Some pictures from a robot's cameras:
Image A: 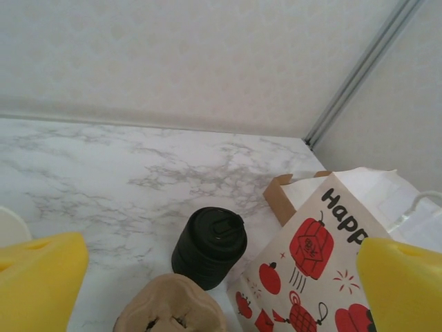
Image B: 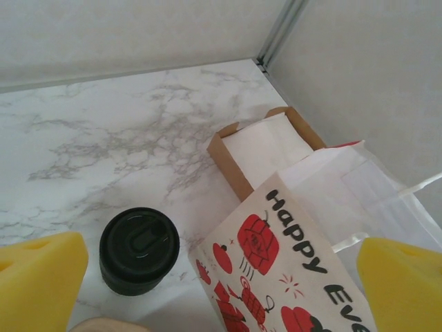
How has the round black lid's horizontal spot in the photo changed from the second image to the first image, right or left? right
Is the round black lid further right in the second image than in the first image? no
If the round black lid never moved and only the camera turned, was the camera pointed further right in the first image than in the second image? no
